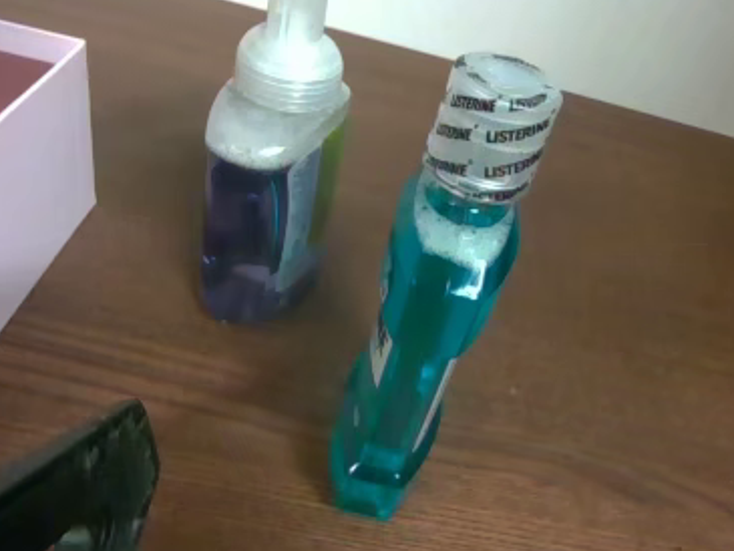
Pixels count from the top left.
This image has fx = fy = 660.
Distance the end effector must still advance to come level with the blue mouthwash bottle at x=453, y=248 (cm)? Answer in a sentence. Along the gripper's pointing direction, the blue mouthwash bottle at x=453, y=248 lies ahead of the fingertips by 8.9 centimeters.
